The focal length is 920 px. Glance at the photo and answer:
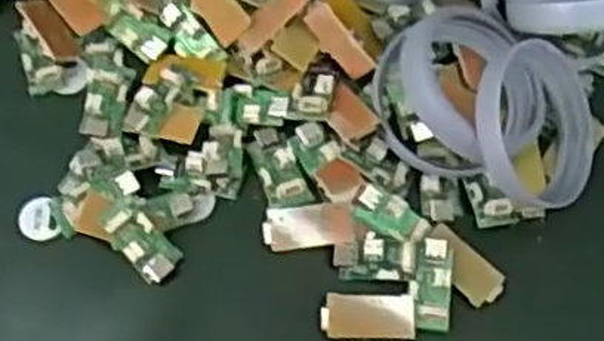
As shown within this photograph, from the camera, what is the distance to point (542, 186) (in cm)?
34.9

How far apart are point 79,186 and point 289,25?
0.101m

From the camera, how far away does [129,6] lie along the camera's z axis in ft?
1.219

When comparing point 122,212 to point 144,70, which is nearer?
point 122,212

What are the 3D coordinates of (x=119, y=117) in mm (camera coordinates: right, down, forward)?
(-70, -20, 354)

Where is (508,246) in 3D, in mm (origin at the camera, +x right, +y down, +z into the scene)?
(76, 28, 343)

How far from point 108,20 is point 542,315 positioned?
0.665ft

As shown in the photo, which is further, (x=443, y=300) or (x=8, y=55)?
(x=8, y=55)

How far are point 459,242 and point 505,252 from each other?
18 millimetres

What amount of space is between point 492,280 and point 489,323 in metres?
0.016

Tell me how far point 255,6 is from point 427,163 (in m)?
0.091

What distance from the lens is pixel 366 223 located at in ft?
1.101

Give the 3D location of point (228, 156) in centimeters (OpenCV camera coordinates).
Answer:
(-2.7, -0.5, 34.1)

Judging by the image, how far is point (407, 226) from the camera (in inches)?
13.33

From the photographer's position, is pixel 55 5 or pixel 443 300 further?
pixel 55 5

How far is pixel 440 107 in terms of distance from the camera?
325mm

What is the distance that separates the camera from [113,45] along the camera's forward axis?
0.371 meters

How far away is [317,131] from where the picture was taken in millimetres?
343

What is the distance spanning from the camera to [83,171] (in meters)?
0.341

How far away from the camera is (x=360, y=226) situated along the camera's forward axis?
33.5 centimetres

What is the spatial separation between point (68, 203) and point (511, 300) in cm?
16.4
